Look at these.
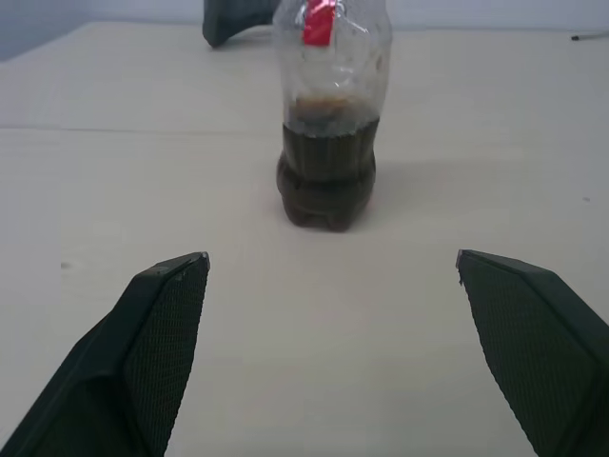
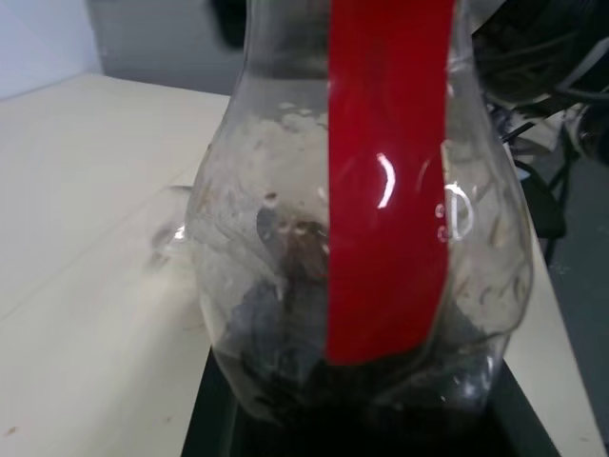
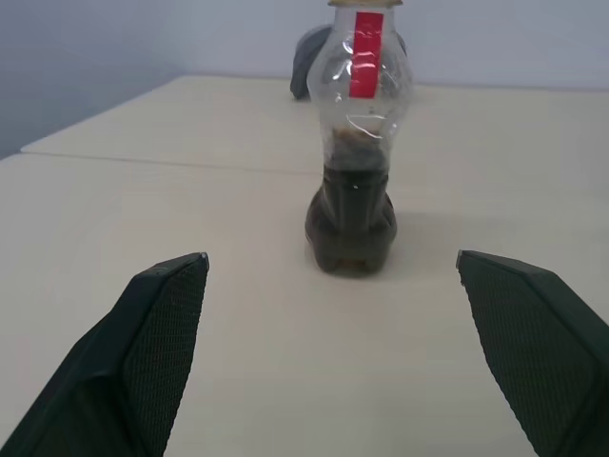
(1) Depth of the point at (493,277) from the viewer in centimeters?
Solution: I'd say 8.4 centimetres.
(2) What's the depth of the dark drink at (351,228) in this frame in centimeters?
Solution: Close to 20.9 centimetres.
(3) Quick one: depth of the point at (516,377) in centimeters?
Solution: Approximately 7.5 centimetres.
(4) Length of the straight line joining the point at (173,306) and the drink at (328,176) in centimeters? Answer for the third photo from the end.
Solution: Looks like 15.0 centimetres.
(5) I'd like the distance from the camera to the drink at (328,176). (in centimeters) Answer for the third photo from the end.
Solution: It's 21.4 centimetres away.
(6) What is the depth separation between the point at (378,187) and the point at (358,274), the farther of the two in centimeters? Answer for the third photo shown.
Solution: 3.8 centimetres behind.
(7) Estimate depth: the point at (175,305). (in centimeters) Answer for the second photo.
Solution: Around 29.4 centimetres.
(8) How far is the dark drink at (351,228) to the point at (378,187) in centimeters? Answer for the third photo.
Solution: That's roughly 2.7 centimetres.
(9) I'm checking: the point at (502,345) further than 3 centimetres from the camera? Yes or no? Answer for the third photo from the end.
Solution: yes
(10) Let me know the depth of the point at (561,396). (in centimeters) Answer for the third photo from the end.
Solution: Approximately 6.3 centimetres.
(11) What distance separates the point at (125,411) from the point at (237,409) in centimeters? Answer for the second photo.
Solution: I get 20.4 centimetres.
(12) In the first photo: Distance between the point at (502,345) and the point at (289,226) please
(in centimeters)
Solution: Just about 18.5 centimetres.
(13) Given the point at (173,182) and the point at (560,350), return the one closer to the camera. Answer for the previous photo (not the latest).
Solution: The nearer one is the point at (560,350).
